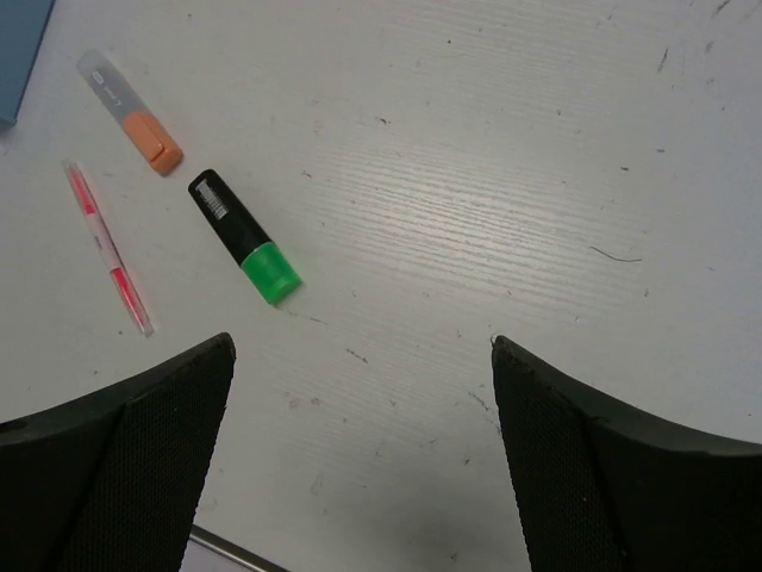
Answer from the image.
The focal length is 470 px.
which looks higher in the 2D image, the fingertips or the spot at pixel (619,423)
The fingertips
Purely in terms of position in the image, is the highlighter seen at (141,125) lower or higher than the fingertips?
Higher
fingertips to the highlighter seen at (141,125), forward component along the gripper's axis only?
0.216 metres
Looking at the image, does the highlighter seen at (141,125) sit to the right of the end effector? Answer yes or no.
No
